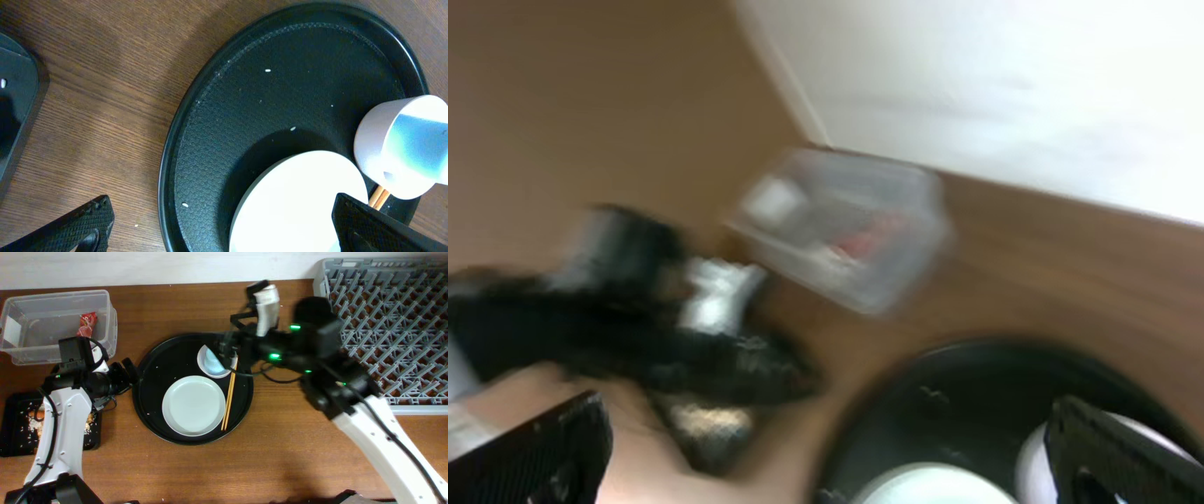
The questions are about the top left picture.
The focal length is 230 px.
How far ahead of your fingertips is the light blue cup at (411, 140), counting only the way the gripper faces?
13.1 centimetres.
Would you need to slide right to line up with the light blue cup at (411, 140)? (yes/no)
Yes.
